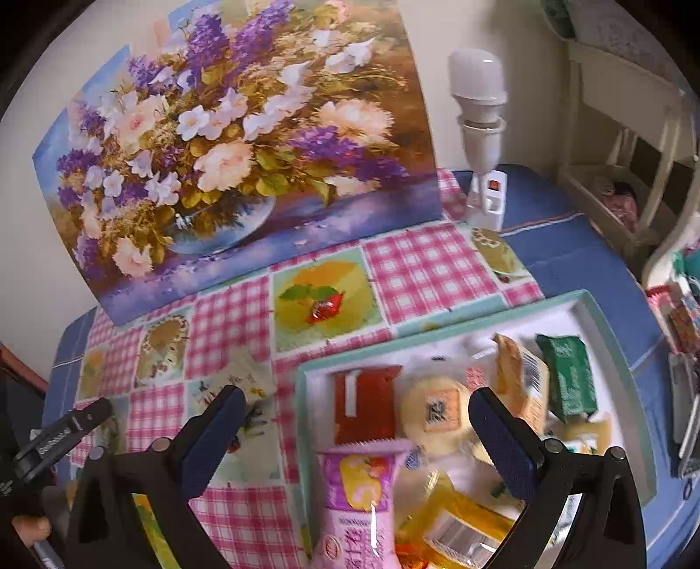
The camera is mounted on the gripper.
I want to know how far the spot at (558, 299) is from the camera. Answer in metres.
0.202 m
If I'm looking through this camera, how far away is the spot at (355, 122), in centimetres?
24.5 cm
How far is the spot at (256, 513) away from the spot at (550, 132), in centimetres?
70.4 cm
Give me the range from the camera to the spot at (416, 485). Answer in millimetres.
141 mm
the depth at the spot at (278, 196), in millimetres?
288 mm
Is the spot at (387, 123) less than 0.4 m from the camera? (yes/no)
yes
